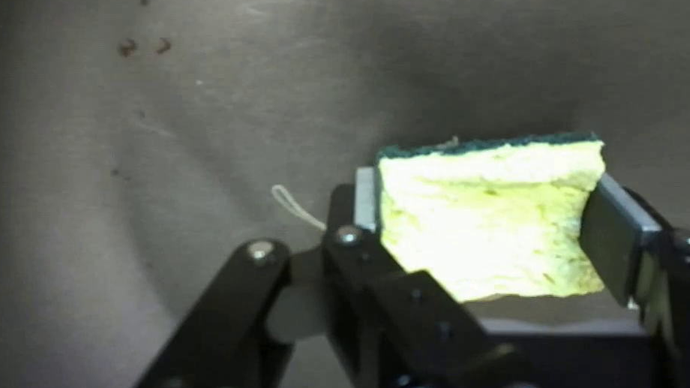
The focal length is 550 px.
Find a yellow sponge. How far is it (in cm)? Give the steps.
Pixel: (494, 215)
Edges: (489, 140), (496, 298)
Size in the image = √((496 − 489)² + (298 − 140)²) = 158 px
Actual size ≈ 4.6 cm
Distance from the camera = focal length × actual size / size in the image = 550 × 4.6 / 158 = 16.0 cm
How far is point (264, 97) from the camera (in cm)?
16.9
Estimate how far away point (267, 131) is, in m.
0.173
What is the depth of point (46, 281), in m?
0.185
